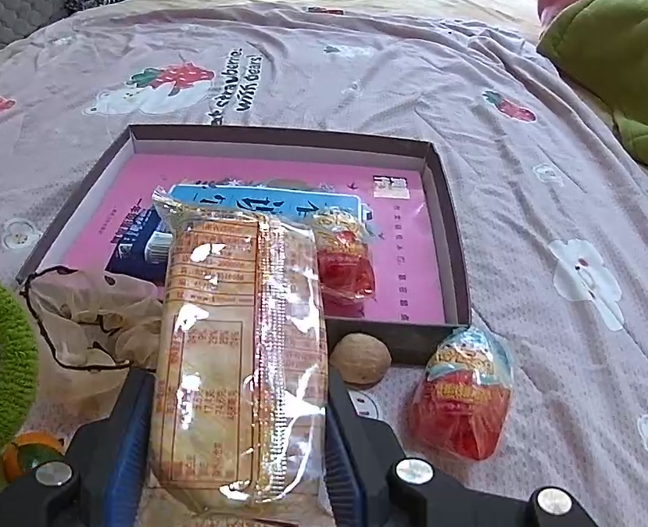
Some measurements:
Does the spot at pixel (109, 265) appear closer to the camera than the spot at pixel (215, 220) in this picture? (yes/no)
No

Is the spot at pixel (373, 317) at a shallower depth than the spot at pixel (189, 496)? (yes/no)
No

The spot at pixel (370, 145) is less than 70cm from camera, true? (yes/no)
Yes

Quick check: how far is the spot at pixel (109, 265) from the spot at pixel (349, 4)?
About 93.9cm

